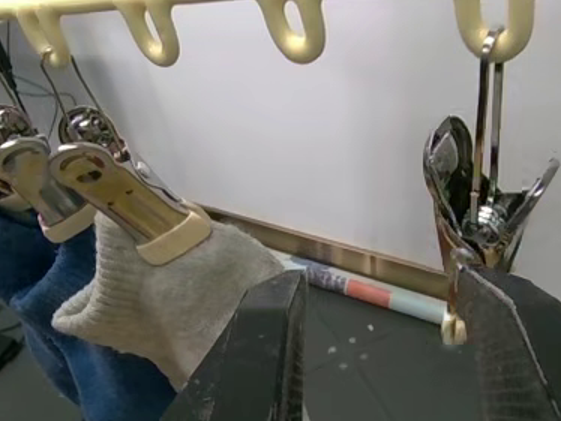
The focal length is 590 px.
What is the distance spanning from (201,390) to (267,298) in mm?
20

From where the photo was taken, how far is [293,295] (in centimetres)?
8.8

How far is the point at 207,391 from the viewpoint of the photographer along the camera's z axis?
6.9cm

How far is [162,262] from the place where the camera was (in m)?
0.194

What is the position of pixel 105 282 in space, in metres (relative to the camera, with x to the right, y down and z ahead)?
(-0.056, 0.024, 0.194)

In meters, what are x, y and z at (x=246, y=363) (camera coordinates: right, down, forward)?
(-0.004, 0.019, 0.072)

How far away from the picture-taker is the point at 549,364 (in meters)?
0.067

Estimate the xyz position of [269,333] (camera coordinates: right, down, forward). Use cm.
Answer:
(-0.1, 1.6, 7.7)

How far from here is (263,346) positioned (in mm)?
75

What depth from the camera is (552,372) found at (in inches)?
2.59

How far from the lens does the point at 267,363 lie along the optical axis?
2.83 inches

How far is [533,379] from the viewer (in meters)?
0.067

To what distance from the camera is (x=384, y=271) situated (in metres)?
1.161
